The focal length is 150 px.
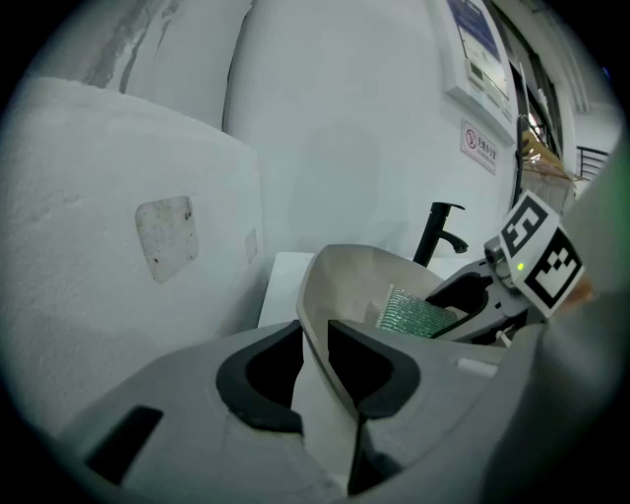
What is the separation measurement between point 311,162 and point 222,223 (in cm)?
23.2

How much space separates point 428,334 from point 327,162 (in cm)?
36.0

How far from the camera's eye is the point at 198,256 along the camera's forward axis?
122 mm

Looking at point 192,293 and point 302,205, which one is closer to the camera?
point 192,293

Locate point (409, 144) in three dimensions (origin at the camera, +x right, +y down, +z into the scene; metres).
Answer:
(0.240, -0.268, 0.295)

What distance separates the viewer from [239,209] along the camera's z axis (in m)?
0.215

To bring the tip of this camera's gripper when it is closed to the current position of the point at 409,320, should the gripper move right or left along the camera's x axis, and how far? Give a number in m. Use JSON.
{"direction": "right", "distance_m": 0.111}

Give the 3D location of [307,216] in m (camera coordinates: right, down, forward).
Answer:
(-0.019, -0.079, 0.348)

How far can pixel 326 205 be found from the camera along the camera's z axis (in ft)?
1.122

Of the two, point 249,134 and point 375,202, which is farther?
point 375,202

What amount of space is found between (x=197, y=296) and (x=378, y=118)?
18.33 inches

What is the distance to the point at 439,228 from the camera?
0.273 m

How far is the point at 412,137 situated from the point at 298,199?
339 mm

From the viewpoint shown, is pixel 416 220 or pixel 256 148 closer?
pixel 256 148

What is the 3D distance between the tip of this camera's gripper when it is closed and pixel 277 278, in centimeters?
18.3

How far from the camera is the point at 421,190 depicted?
0.345m

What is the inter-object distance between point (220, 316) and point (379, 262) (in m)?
0.255

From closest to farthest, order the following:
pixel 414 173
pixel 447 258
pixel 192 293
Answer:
pixel 192 293 < pixel 414 173 < pixel 447 258

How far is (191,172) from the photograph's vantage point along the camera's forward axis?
10.1 cm

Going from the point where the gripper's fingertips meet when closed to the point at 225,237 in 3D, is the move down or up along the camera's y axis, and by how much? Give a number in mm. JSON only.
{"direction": "up", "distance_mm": 68}

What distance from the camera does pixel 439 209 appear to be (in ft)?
0.854

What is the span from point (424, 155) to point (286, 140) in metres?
0.356

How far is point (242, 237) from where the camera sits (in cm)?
23.2

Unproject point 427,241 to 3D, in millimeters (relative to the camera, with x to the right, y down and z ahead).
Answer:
(257, -17, 295)

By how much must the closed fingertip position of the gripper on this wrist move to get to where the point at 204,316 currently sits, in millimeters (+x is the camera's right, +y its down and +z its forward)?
(-123, 17, 15)

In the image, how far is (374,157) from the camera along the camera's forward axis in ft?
1.001

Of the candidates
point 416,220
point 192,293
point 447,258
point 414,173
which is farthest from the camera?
point 447,258
